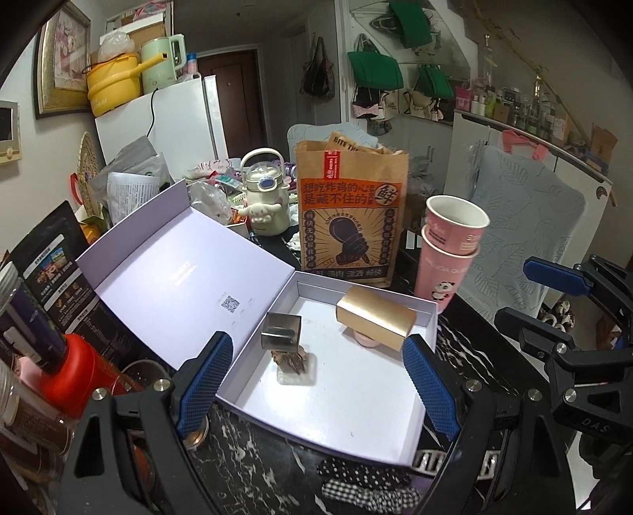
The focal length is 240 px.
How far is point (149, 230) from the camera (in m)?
0.308
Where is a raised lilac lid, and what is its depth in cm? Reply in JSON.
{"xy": [186, 273], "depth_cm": 30.3}
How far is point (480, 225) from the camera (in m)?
0.265
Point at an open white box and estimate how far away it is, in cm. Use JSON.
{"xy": [355, 420], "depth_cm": 24.9}
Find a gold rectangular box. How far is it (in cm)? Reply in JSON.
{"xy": [375, 323], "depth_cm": 29.0}
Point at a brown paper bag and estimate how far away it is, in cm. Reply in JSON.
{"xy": [349, 210], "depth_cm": 32.7}
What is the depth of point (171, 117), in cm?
66.7
